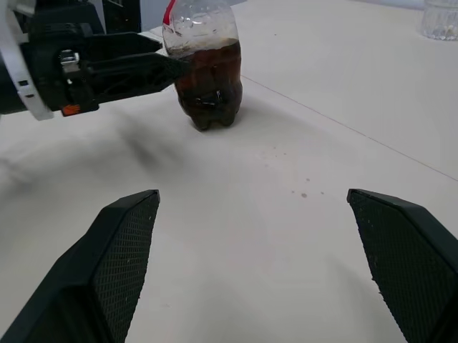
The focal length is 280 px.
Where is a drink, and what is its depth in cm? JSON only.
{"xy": [209, 92], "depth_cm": 28.3}
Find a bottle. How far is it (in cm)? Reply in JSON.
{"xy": [199, 28], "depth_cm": 25.9}
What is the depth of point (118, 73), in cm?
20.2
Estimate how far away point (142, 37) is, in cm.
27.0
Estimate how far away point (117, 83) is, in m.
0.207
